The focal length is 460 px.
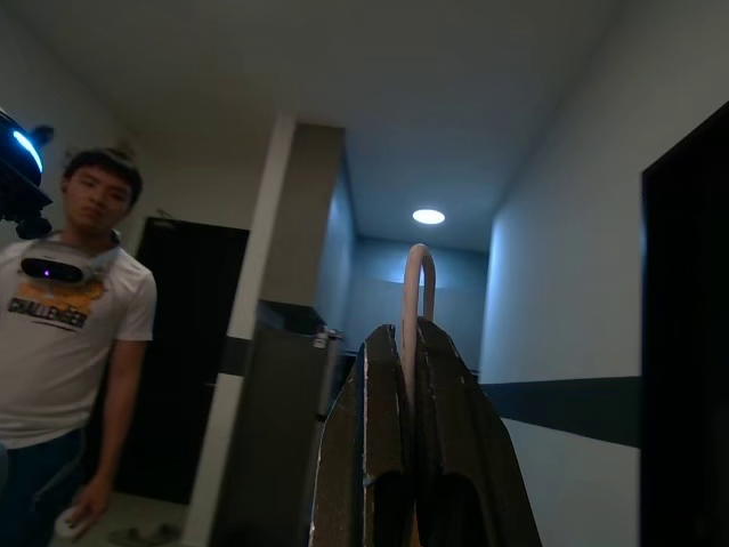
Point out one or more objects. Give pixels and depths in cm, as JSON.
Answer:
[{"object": "person", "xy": [67, 344], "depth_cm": 117.9}]

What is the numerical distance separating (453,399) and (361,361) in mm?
19

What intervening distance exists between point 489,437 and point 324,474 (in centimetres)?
2.7

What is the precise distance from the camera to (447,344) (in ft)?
0.30

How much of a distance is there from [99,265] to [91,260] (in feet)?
0.08

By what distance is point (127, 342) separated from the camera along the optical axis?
4.314 feet

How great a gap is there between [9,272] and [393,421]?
138.3 cm

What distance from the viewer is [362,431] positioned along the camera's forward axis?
74 millimetres

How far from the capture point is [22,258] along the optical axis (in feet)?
3.76

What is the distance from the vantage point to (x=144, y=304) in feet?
4.39

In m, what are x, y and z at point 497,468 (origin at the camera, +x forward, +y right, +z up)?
(0.069, 0.020, -0.029)

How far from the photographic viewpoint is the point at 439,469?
0.07 m

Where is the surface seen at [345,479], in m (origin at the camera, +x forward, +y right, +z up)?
(0.069, -0.003, -0.031)

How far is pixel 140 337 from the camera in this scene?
1.34 meters

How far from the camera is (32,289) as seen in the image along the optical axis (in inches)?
45.26
